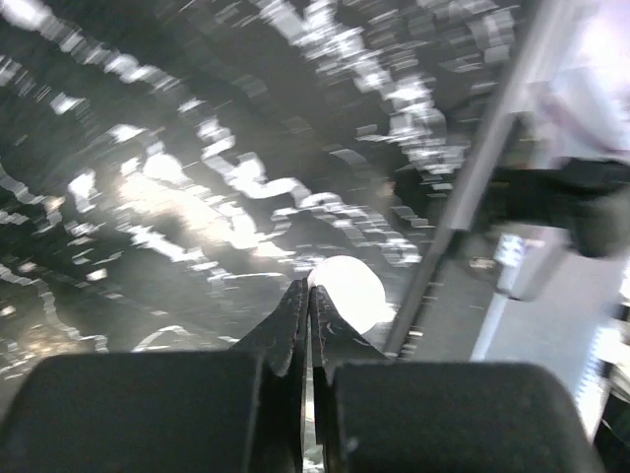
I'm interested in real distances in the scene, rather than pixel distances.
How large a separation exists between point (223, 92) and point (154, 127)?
52mm

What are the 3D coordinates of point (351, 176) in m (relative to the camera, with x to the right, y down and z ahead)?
(0.029, -0.053, 0.319)

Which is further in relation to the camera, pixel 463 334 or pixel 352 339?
pixel 463 334

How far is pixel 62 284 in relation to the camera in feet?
0.722

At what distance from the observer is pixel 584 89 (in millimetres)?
496

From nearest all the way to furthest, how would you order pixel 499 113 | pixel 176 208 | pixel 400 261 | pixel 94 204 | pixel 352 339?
pixel 352 339, pixel 94 204, pixel 176 208, pixel 400 261, pixel 499 113

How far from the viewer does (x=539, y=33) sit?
0.429 m

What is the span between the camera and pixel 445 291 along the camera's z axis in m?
0.408

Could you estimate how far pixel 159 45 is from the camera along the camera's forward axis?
0.749ft

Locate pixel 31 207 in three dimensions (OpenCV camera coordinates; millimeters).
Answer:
(-156, -18, 207)

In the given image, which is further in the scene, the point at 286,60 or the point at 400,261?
the point at 400,261

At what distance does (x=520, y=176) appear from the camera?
1.379 ft

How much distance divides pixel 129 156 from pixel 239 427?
232 millimetres

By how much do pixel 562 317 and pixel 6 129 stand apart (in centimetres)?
66.4

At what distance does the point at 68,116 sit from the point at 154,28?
0.072 meters

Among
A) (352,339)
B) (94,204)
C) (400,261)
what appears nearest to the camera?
(352,339)

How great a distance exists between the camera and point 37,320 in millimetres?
216

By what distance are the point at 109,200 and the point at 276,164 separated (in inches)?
4.43

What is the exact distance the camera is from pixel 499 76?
0.401 meters

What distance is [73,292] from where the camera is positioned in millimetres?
224

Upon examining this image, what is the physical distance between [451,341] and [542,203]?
17.6 centimetres

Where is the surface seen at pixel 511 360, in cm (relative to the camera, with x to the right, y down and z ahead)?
(25.7, 15.8, 50.2)

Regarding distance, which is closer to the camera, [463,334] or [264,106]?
[264,106]
